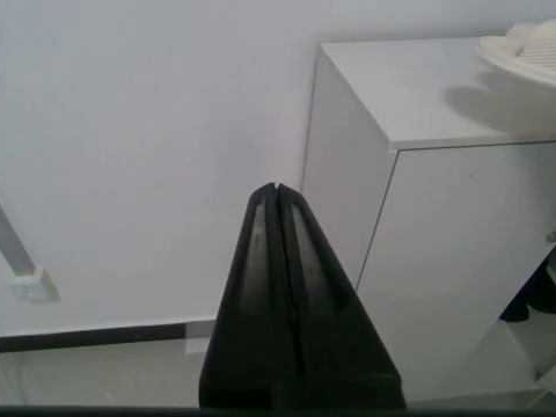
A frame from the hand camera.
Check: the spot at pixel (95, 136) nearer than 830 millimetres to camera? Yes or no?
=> yes
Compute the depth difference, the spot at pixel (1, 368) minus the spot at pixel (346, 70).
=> 301 millimetres
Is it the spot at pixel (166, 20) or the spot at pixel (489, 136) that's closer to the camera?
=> the spot at pixel (489, 136)
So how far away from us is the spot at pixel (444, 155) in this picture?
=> 311 millimetres
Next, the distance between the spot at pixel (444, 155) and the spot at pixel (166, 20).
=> 326 millimetres
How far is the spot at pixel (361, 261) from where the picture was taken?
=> 380 millimetres
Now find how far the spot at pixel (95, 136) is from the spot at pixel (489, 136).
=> 439 millimetres
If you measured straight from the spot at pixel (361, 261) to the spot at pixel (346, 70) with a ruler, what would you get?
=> 192 millimetres
